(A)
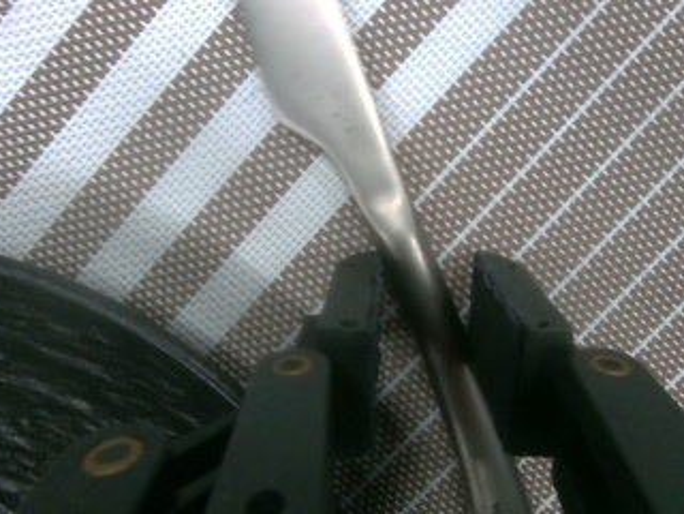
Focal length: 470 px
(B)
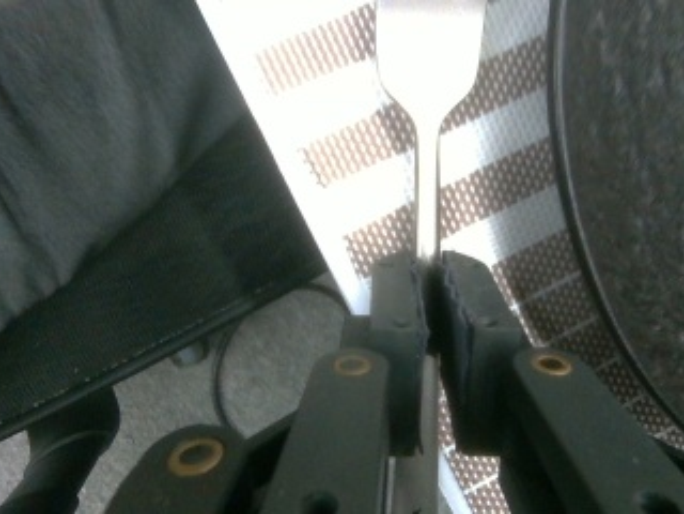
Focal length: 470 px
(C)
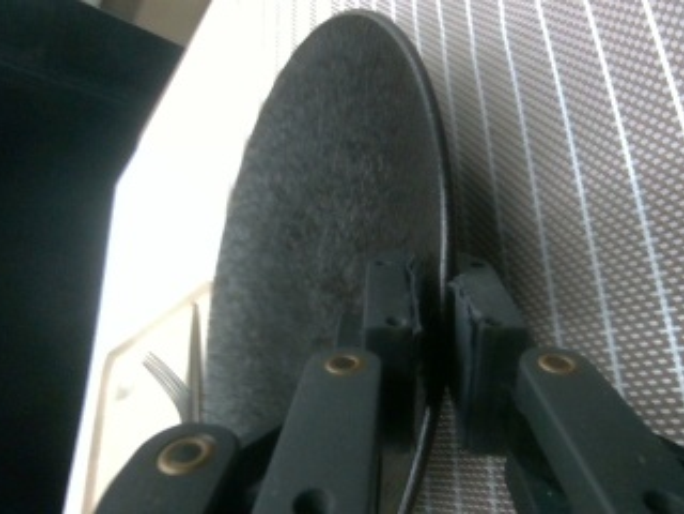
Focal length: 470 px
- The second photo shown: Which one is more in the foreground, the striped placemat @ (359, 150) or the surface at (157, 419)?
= striped placemat @ (359, 150)
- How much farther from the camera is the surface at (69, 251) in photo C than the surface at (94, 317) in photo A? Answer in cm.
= 129.6
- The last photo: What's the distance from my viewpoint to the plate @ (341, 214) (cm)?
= 19.7
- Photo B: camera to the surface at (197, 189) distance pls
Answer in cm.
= 25.5
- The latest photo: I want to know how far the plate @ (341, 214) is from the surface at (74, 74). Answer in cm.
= 151.3
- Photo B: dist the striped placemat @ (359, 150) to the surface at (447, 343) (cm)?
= 5.0
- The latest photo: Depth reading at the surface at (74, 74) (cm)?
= 139.9
